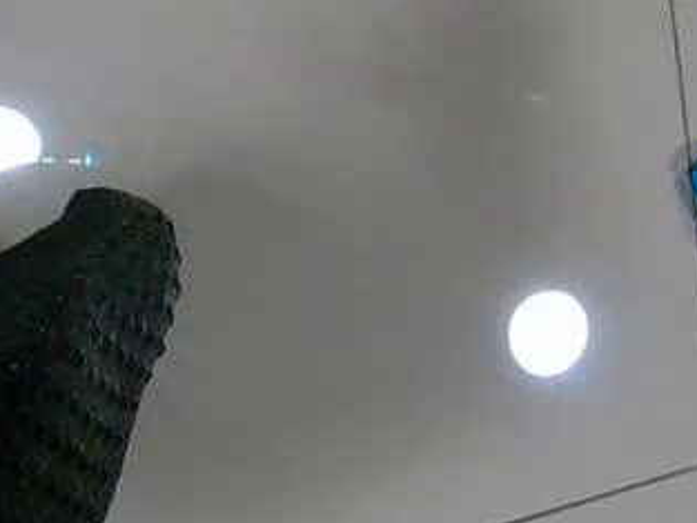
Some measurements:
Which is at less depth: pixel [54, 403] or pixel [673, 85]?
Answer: pixel [54, 403]
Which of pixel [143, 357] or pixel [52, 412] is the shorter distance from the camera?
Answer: pixel [52, 412]
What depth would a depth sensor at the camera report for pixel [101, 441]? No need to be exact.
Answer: around 83mm
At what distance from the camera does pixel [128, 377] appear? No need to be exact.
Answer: around 90mm
